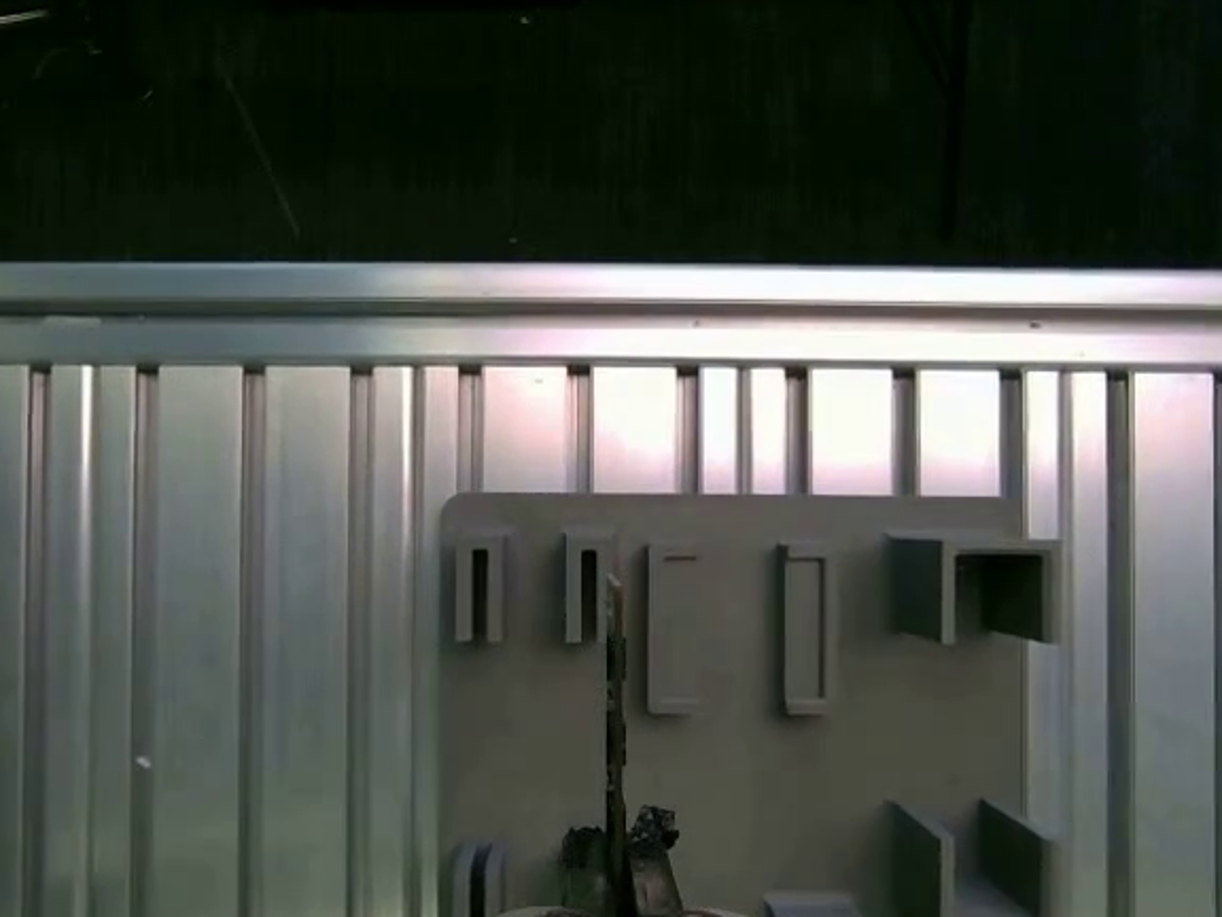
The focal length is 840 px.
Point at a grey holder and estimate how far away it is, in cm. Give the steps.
Location: (996, 901)
Endpoints: (892, 872), (1053, 872)
Span in pixels = 1053 − 892 = 161 px
True span ≈ 5.0 cm
Depth = focal length × true span ÷ span in pixels = 840 × 5.0 ÷ 161 = 26.1 cm
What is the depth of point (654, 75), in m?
1.109
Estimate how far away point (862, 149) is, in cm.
110.6
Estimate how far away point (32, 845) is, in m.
0.304
